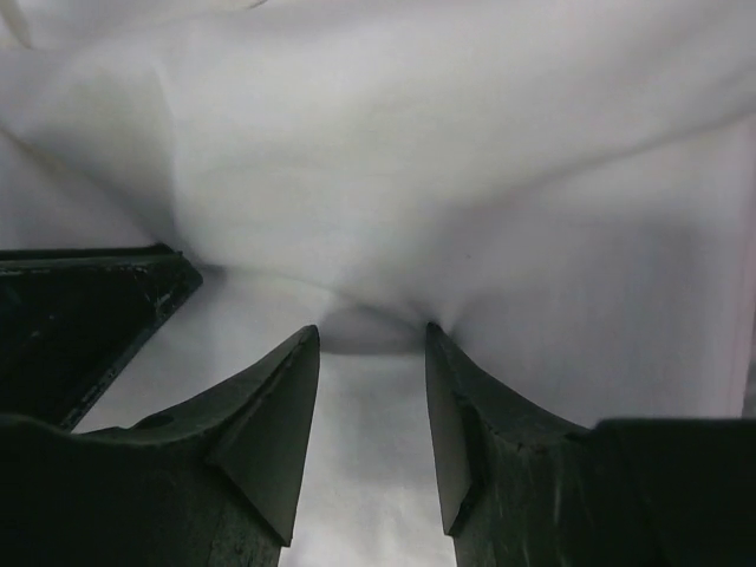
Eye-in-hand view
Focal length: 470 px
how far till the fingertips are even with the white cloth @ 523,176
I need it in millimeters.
19
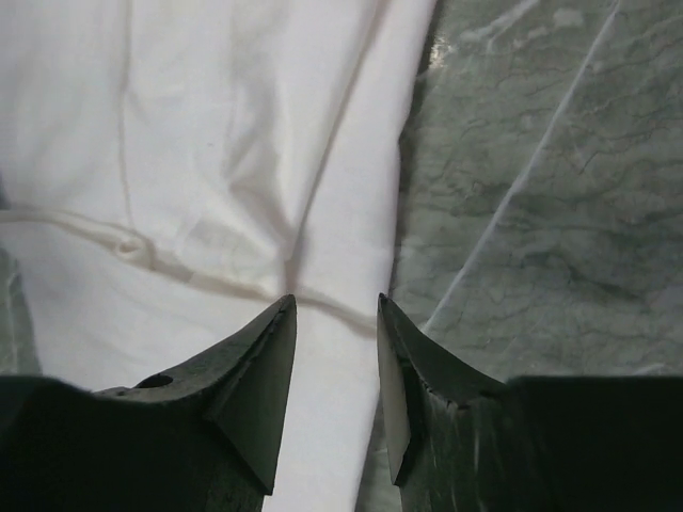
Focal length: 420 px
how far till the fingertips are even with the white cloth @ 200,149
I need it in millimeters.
86
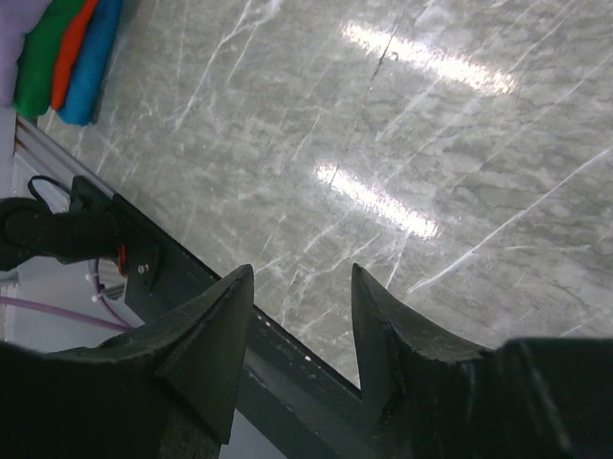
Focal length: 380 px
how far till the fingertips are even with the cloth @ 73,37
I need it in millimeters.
347
